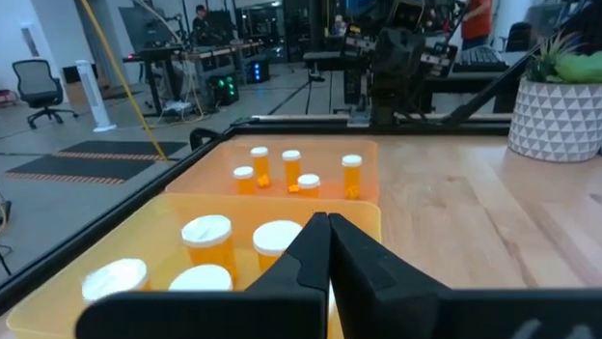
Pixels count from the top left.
Operator: how far is the point at (0, 212) from the point at (214, 276) in real life
Measure in centimeters. Round it. Number only.
Robot: 296
Operator: Estimate the camera's range to the point at (552, 204). Measure in centimeters. Round it. Number only.
Robot: 40
Operator: what depth is the point at (570, 178) at
Measure in centimeters. Round it. Number only.
Robot: 46
